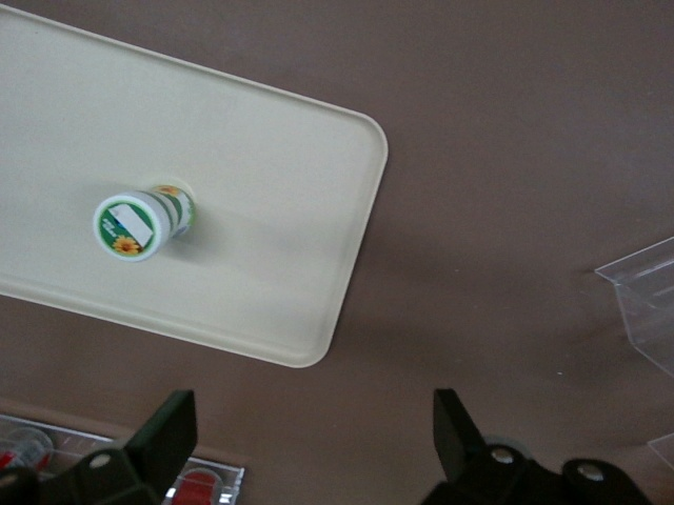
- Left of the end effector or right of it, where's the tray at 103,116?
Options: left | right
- left
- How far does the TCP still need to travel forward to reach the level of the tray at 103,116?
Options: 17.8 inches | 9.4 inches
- 9.4 inches
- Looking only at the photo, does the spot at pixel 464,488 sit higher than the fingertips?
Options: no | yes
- no
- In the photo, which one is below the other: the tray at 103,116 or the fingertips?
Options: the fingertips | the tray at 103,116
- the fingertips
